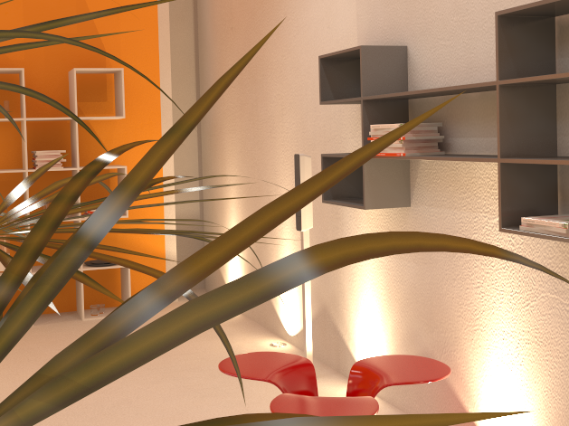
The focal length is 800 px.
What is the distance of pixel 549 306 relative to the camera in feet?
10.2

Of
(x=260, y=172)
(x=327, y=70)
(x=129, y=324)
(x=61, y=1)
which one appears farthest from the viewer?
(x=61, y=1)

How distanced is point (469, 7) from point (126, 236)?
163 inches

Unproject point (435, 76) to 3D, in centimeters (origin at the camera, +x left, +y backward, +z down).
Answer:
(-69, -371, -63)

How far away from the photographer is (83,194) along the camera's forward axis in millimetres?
6651

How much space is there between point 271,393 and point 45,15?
374 cm

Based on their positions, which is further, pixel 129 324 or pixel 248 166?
pixel 248 166

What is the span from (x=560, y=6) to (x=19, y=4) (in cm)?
485

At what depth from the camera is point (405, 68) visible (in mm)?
3924

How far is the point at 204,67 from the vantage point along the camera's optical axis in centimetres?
708

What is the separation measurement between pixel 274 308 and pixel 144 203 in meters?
1.71

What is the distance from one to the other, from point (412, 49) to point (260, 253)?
2528 mm

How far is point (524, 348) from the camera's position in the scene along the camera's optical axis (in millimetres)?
3278

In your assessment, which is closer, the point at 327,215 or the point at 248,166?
the point at 327,215

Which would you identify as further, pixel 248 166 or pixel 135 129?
pixel 135 129

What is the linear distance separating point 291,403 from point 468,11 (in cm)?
180

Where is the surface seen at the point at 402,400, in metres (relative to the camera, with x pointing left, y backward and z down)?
(-0.60, -4.20, 0.95)

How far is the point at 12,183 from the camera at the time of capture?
6.42 meters

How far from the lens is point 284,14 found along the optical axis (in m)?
5.32

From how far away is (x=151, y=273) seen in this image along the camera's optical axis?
1276 mm

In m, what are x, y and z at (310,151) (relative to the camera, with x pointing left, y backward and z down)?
(-0.16, -5.06, -0.39)

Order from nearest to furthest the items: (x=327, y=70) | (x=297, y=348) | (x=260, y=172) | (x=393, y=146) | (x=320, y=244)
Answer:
(x=320, y=244) < (x=393, y=146) < (x=327, y=70) < (x=297, y=348) < (x=260, y=172)

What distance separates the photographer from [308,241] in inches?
185
